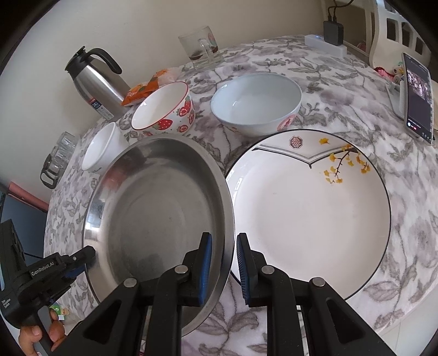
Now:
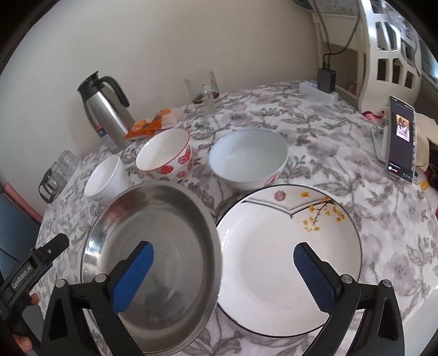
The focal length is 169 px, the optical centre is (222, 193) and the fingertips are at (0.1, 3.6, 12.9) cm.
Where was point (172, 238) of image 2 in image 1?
[176, 200]
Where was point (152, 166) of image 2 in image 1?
[149, 123]
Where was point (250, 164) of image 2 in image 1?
[260, 108]
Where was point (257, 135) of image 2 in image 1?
[265, 79]
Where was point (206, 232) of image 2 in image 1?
[213, 187]
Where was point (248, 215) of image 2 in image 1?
[262, 164]
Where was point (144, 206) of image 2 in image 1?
[144, 167]
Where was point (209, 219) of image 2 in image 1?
[216, 170]
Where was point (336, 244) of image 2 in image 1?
[362, 200]
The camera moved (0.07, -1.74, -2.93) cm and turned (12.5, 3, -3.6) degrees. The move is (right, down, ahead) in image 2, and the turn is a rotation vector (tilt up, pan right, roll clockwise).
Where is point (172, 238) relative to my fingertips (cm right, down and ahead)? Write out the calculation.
Match in image 1: (176, 200)
Lens distortion: too large to triangulate
Depth ≈ 20.5 cm
Right of the camera ≈ -6.4 cm
Down from the camera ≈ 5.9 cm
Offset = (right, down, depth) - fingertips = (-6.4, 5.9, 20.5) - (0.1, 3.6, 12.9) = (-6.5, 2.3, 7.6) cm
Would the fingertips close on that exact spot? no
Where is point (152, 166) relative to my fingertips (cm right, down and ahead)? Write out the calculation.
Match in image 1: (149, 123)
Lens distortion: too large to triangulate
Depth ≈ 31.8 cm
Right of the camera ≈ -14.0 cm
Down from the camera ≈ -5.4 cm
Offset = (right, down, depth) - fingertips = (-14.0, -5.4, 31.8) - (0.1, 3.6, 12.9) = (-14.1, -9.0, 18.9) cm
Would the fingertips close on that exact spot? no
